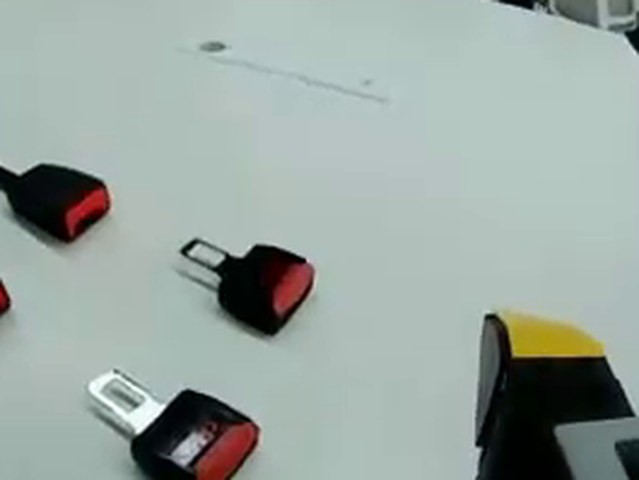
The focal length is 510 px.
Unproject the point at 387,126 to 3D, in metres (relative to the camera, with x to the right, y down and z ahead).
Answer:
(0.072, -0.113, 0.519)

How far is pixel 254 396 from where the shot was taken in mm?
281

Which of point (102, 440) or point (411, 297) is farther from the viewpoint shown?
point (411, 297)

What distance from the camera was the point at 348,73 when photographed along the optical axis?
0.608 metres

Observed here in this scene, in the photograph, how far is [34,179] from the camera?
34.0 centimetres

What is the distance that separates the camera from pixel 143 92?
1.709ft

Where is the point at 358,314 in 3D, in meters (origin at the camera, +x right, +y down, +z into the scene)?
(0.027, 0.049, 0.336)

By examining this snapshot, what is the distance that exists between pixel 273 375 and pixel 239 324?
0.140ft

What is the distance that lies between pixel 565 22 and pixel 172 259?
93.5 centimetres

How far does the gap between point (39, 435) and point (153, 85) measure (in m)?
0.420

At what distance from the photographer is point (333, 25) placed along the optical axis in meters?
0.738

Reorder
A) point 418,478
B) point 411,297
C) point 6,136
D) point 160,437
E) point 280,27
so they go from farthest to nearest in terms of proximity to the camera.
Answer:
point 280,27 → point 6,136 → point 411,297 → point 418,478 → point 160,437

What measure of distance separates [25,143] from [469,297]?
16.16 inches

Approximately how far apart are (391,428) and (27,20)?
0.780 meters

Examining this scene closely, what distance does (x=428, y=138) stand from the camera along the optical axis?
51.1 centimetres

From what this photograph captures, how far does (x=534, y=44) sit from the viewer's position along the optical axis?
2.524ft

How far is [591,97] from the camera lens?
640 millimetres

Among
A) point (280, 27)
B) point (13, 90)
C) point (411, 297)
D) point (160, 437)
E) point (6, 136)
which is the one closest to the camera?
point (160, 437)

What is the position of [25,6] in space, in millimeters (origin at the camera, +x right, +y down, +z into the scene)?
(-508, -400, 716)

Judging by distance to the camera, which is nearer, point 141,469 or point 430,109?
point 141,469

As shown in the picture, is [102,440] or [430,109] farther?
[430,109]

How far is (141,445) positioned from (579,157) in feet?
1.641

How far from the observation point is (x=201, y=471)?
0.217m
